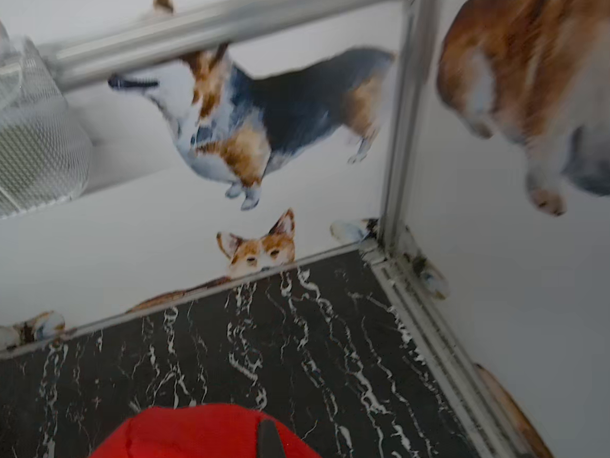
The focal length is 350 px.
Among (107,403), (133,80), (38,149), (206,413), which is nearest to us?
(206,413)

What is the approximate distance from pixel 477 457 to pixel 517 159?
13.21 inches

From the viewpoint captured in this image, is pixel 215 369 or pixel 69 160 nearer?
pixel 69 160

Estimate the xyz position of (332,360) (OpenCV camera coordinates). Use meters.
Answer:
(0.039, 0.190, 0.556)

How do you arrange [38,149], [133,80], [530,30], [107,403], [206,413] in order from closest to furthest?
[206,413]
[38,149]
[530,30]
[133,80]
[107,403]

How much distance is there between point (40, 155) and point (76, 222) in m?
0.207

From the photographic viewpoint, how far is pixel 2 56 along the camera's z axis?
0.329m

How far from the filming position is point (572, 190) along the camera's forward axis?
35.5 centimetres

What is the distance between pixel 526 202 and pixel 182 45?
15.58 inches

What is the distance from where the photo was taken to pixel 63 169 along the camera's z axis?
0.329 metres

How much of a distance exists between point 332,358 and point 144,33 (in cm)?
47.7

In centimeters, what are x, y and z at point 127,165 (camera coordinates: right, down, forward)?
(-24.3, -8.0, 45.4)

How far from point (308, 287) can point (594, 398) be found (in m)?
0.386

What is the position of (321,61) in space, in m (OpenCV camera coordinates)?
(0.016, -0.190, 0.443)

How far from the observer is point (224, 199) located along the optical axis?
0.543m

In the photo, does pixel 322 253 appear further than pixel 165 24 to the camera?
Yes

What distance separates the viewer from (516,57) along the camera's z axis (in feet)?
1.194

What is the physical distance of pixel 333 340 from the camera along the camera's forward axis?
0.577 m

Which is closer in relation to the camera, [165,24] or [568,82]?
[568,82]

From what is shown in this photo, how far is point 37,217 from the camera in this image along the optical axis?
1.535 feet

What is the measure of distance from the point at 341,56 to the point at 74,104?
324 mm

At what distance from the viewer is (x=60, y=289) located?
1.852ft

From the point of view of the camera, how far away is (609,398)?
383 millimetres
